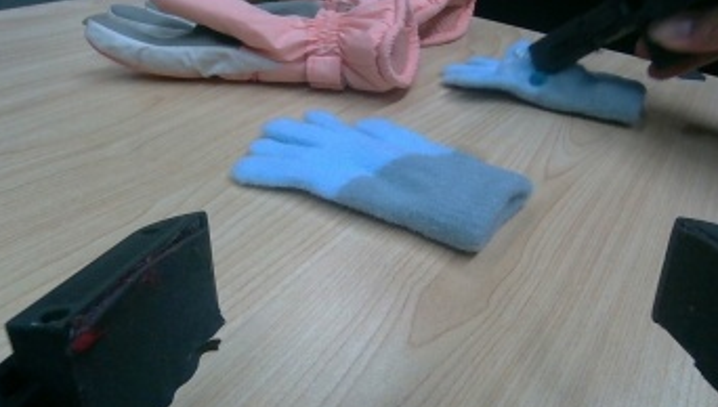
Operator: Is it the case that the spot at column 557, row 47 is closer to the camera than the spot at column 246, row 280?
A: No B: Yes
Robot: A
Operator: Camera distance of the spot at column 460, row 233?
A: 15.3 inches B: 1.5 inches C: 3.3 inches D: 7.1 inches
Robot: D
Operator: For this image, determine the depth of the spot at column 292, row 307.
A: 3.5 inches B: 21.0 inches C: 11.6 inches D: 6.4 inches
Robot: D
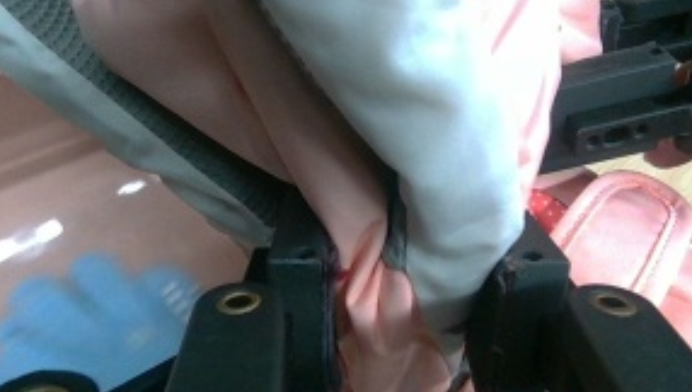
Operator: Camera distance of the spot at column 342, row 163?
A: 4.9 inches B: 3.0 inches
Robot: B
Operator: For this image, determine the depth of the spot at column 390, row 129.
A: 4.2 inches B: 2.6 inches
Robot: B
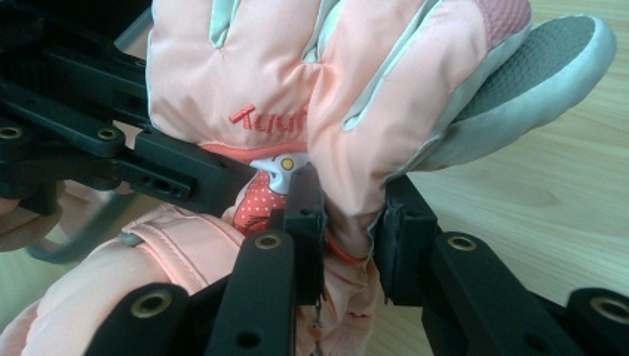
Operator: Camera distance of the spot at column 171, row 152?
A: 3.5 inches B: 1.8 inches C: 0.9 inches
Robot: A
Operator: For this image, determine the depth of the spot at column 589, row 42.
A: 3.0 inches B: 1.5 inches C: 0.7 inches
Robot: A
